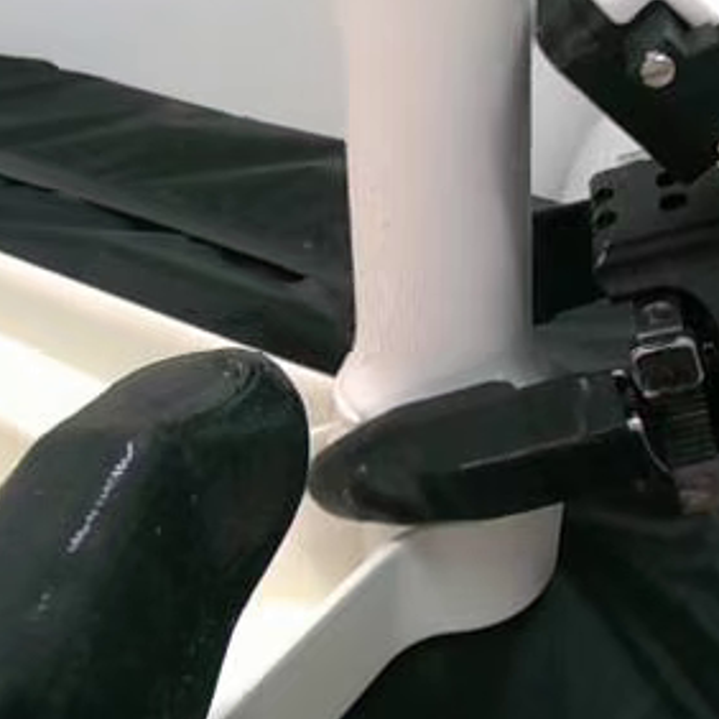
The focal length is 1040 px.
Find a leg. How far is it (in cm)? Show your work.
Location: (432, 31)
Edge pixels: (345, 59), (529, 56)
Span in pixels = √((529 − 345)² + (59 − 56)²) = 184 px
Physical span ≈ 3.2 cm
Depth = focal length × physical span ÷ span in pixels = 1040 × 3.2 ÷ 184 = 18.1 cm
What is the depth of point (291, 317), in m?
0.302
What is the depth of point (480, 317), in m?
0.194
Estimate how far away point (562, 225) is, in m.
0.218
